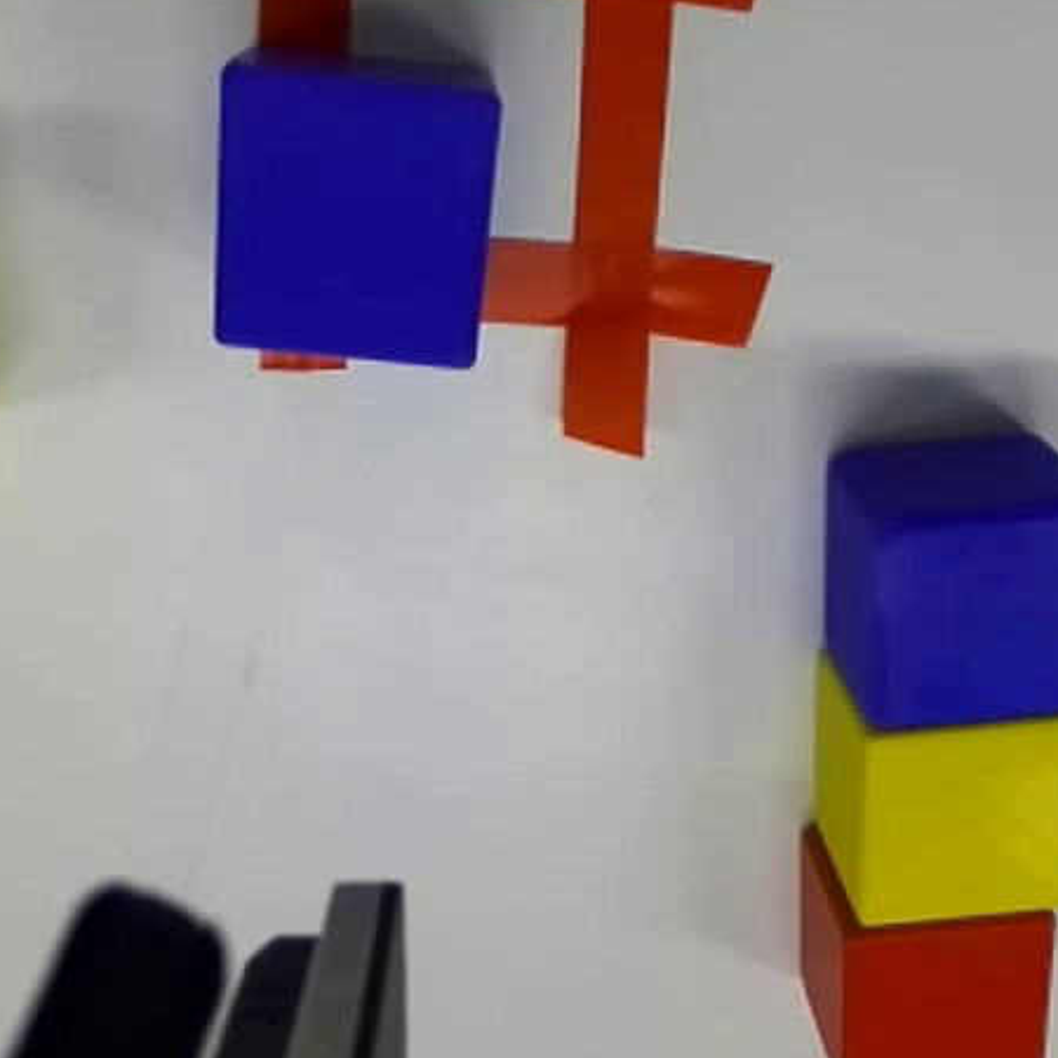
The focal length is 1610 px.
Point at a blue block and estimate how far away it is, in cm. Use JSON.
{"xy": [363, 139], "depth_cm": 28.5}
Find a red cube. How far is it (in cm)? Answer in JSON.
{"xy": [927, 993], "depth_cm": 37.9}
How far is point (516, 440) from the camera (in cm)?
36.4
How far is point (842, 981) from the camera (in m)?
0.377
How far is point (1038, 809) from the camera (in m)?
0.357
